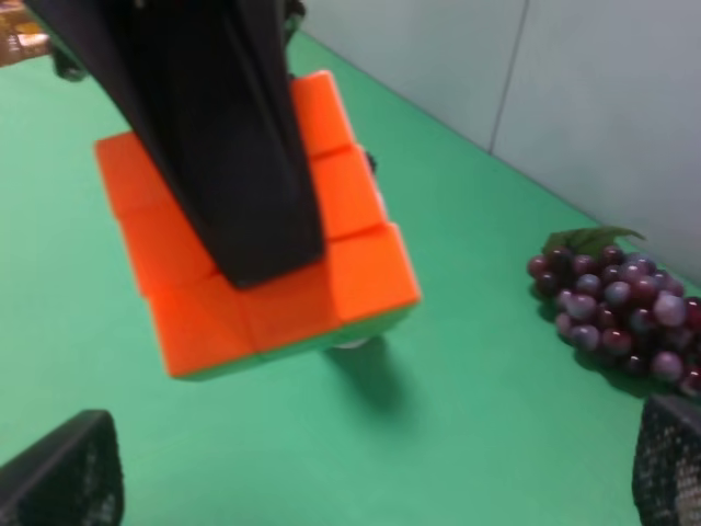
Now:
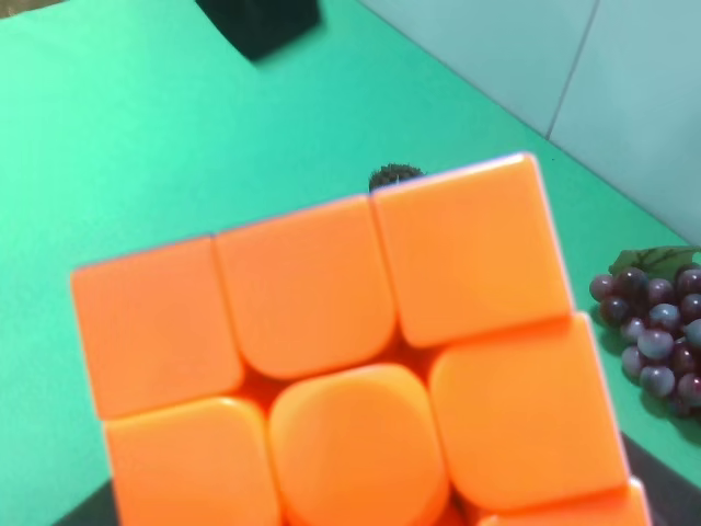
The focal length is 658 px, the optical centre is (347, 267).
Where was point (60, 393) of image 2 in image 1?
[76, 366]
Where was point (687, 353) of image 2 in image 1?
[607, 312]
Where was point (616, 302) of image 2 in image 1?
[546, 276]
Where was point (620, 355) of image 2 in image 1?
[554, 321]
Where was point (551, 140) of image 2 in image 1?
[493, 156]
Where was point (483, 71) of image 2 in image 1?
[434, 100]
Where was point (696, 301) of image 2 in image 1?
[613, 270]
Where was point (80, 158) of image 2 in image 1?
[86, 180]
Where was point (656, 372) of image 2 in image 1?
[583, 329]
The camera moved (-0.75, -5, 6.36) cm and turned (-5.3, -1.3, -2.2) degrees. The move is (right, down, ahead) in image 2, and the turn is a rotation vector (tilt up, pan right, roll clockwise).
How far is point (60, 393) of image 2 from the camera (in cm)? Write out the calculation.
Match in image 1: (76, 366)
Lens distortion: small
Without the rotation = (76, 366) rotated by (5.3, 1.3, 2.2) degrees = (93, 294)
Shift in y = 294 - 393 = -99 px
Pixels from centre = 294 - 267 = 27 px
Depth = (focal length × move down - pixels from centre × move ahead) / shift = (658 × (-5) - 27 × 6.36) / (-99) = (-3290 - 171.72) / (-99) = -3461.72 / (-99) = 35.0 cm
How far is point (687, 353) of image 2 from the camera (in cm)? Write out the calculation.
Match in image 1: (607, 312)
Lens distortion: small
Without the rotation = (607, 312) rotated by (5.3, 1.3, 2.2) degrees = (623, 262)
Shift in y = 262 - 353 = -91 px
Pixels from centre = 262 - 267 = -5 px
Depth = (focal length × move down - pixels from centre × move ahead) / shift = (658 × (-5) - (-5) × 6.36) / (-91) = (-3290 - (-31.8)) / (-91) = -3258.2 / (-91) = 35.8 cm
